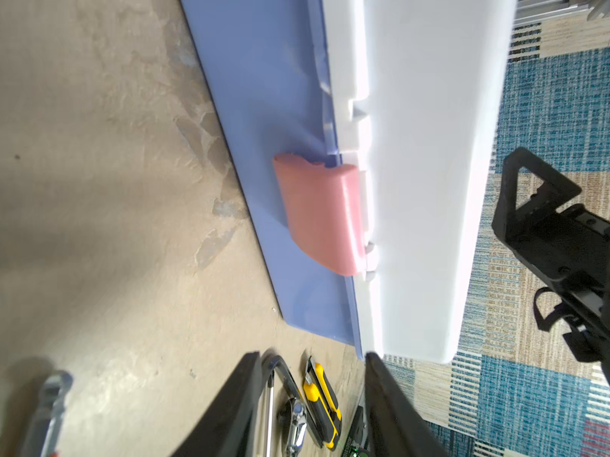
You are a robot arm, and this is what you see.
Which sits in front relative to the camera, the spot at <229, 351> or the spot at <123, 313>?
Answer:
the spot at <123, 313>
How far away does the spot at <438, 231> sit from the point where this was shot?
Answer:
about 11.9 cm
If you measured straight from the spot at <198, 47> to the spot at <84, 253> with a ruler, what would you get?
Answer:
about 9.7 cm
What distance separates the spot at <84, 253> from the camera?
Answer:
about 9.1 cm
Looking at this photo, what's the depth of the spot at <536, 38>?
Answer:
about 49.5 cm
